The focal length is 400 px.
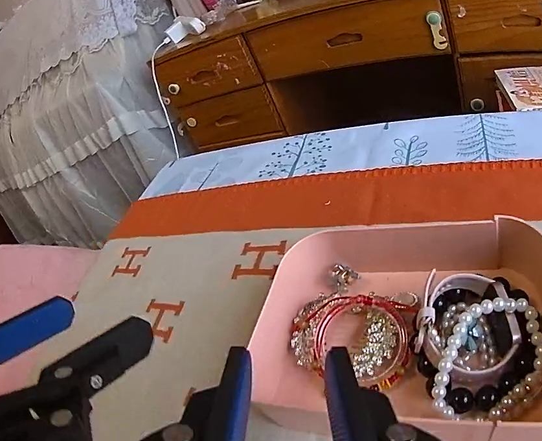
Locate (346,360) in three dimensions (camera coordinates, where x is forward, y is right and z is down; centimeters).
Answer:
(10.7, 2.2, 4.0)

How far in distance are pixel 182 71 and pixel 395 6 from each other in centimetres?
61.2

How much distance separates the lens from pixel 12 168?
158.2 centimetres

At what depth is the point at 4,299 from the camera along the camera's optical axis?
0.81 m

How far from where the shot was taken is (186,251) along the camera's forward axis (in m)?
0.41

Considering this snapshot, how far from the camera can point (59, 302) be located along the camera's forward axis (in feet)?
0.61

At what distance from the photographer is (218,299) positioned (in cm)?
33.3

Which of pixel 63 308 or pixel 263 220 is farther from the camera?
pixel 263 220

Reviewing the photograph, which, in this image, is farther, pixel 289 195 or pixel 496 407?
pixel 289 195

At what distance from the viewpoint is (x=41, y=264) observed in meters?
0.85

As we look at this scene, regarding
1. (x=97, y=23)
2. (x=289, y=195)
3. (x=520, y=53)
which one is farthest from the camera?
(x=97, y=23)

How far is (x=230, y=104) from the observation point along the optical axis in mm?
1113

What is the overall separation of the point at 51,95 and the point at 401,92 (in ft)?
3.94

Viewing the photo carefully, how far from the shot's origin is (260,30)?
91.8 centimetres

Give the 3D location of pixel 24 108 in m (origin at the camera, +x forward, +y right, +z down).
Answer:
(1.387, -1.034, -0.489)

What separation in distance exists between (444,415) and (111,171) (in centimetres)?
139.3

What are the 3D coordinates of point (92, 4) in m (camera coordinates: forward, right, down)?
(1.084, -0.595, -0.728)

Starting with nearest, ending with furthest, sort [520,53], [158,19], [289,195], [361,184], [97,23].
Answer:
1. [361,184]
2. [289,195]
3. [520,53]
4. [97,23]
5. [158,19]

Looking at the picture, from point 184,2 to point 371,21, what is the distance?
0.73 metres

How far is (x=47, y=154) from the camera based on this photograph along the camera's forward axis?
1.41 m

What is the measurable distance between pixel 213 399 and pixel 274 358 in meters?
0.16

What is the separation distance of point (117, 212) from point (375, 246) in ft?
4.71

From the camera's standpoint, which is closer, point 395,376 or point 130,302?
point 395,376
